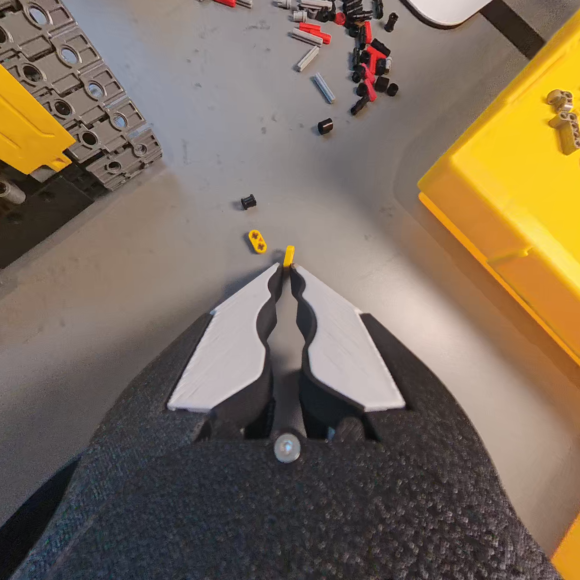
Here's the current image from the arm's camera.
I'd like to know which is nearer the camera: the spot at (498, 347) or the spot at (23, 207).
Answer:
The spot at (23, 207)
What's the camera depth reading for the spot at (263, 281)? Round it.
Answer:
12 cm
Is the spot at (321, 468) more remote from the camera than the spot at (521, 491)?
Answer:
No
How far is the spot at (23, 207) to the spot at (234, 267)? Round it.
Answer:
10 cm
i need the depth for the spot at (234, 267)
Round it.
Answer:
15 cm
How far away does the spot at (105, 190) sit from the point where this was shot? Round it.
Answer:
14 cm
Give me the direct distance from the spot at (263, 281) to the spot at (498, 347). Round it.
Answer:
17 cm
